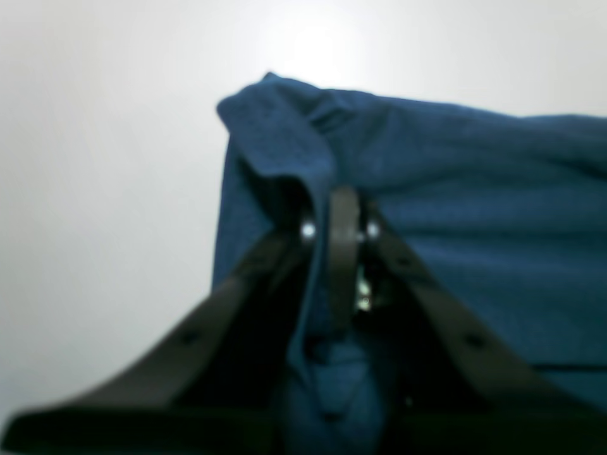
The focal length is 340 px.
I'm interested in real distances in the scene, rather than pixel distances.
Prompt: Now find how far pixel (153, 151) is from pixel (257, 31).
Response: A string stretched from pixel (257, 31) to pixel (153, 151) would measure 62 mm.

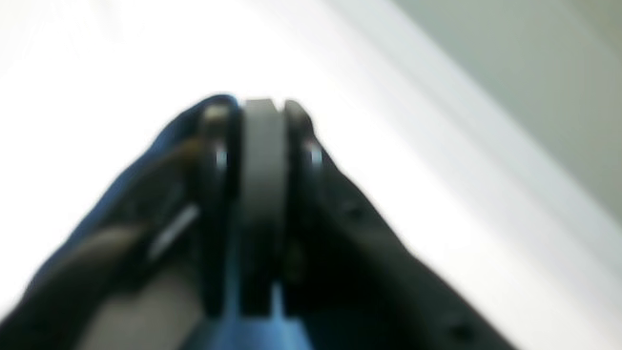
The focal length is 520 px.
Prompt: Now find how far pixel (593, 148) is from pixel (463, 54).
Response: A string stretched from pixel (463, 54) to pixel (593, 148) would measure 149 mm.

